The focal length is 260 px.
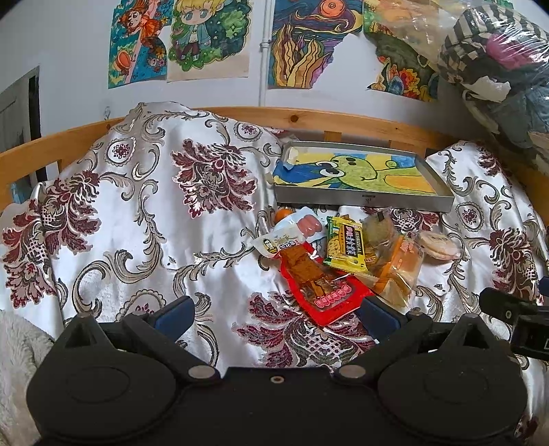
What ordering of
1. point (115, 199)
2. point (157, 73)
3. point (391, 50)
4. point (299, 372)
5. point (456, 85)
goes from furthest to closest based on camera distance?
point (157, 73) > point (391, 50) > point (456, 85) > point (115, 199) > point (299, 372)

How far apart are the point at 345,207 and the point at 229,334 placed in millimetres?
306

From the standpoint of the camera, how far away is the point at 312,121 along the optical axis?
0.62 metres

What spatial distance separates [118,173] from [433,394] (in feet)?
1.51

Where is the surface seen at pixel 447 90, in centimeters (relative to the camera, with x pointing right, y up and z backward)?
(53.9, 46.1, -57.7)

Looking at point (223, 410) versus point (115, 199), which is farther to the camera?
point (115, 199)

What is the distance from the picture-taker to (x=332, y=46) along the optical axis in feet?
1.86

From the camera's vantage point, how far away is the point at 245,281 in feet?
1.05

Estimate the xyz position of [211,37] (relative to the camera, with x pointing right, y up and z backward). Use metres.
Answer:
(-0.192, 0.580, -0.564)

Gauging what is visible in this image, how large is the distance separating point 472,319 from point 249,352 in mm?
195

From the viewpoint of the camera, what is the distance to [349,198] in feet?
1.43

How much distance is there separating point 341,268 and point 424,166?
0.43 m

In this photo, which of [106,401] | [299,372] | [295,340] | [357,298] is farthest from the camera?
[357,298]

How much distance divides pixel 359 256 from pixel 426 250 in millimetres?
131

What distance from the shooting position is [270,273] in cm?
34.6

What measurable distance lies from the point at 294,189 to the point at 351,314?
247mm

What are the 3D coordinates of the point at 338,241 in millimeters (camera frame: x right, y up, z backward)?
(82, -7, -336)

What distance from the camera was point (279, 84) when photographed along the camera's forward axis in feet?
2.08

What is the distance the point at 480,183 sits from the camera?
414 millimetres

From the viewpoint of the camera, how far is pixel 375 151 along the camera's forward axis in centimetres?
61.8

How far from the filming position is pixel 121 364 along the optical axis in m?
0.06

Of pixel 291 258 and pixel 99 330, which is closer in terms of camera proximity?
pixel 99 330

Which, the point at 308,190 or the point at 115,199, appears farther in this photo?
the point at 308,190
